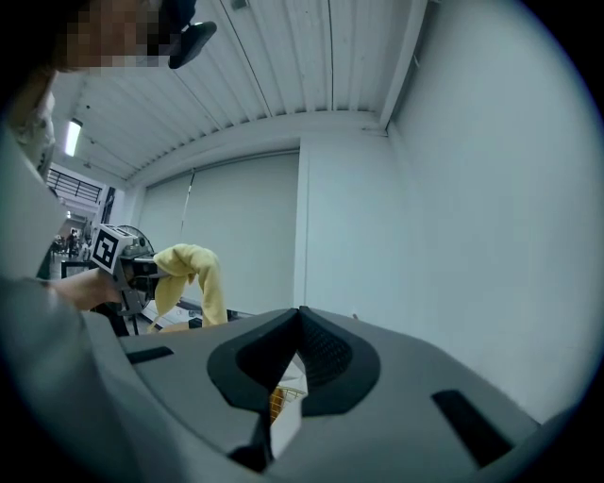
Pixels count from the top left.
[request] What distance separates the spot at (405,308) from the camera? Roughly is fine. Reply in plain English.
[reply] Approximately 1.0 metres.
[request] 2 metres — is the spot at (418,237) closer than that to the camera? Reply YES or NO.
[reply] YES
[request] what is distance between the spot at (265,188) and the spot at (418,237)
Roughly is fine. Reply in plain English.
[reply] That's roughly 1.7 metres.
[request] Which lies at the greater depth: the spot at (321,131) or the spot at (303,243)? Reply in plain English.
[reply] I think the spot at (321,131).
